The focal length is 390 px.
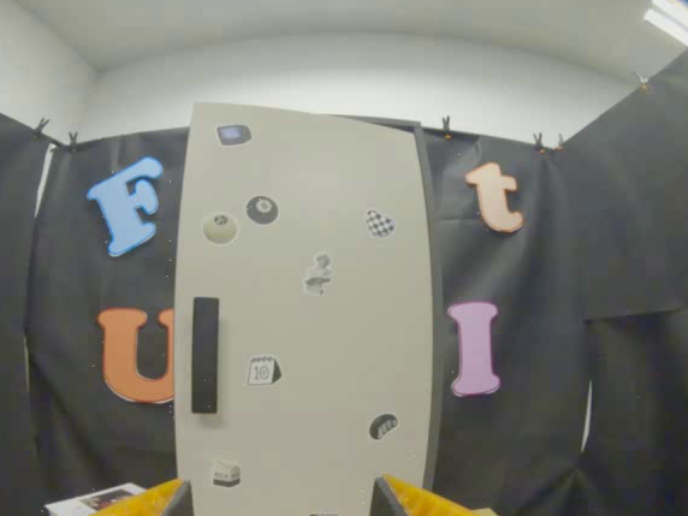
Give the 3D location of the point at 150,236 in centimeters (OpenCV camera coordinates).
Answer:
(-59.1, -9.8, 110.5)

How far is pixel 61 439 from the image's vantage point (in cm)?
85.7

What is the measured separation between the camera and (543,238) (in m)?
1.18

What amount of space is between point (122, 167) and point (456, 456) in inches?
61.14

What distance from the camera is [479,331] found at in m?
1.10

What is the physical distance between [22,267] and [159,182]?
55.9cm

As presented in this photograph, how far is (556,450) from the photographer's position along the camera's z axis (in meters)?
0.97

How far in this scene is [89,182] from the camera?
1.16 metres

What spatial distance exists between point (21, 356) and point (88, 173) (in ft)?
2.56

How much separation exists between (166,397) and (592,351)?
1357 millimetres

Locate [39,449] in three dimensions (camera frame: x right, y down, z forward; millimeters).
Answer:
(-995, 687, 823)

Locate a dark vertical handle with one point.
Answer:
[205,355]

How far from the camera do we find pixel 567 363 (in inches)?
41.51

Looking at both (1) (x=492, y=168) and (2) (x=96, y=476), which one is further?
(1) (x=492, y=168)

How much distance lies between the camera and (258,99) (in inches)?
59.83

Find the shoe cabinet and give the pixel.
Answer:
(303, 349)

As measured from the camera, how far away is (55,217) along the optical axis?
105.0 cm
